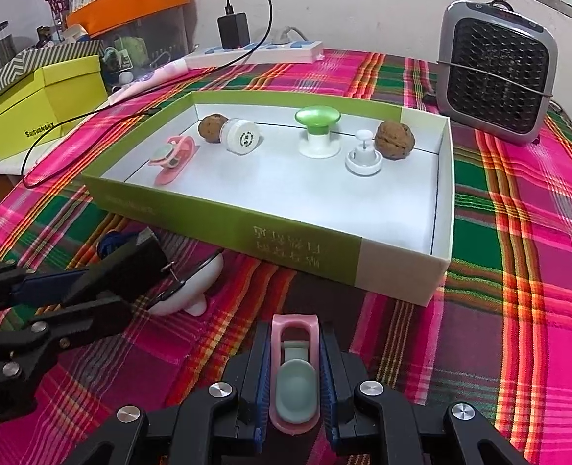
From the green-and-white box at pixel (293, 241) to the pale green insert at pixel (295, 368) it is 5.7 centimeters.
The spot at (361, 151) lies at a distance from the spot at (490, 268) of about 11.0 centimeters.
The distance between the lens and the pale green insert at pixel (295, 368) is 9.8 centimeters.
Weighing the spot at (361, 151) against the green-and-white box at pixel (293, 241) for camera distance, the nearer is the green-and-white box at pixel (293, 241).
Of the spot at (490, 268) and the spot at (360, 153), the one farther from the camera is the spot at (360, 153).
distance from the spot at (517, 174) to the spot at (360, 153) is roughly 14.7 centimeters
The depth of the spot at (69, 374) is 12.0 centimeters.
